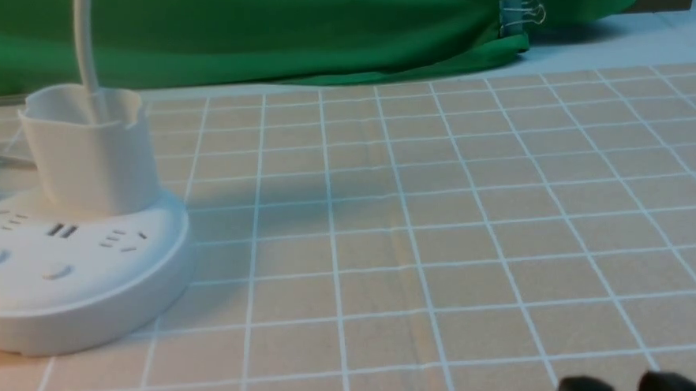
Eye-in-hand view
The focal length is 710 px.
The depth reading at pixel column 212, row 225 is 448 mm.
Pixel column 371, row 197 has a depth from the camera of 470 mm.
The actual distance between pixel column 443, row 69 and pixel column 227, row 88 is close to 189 mm.
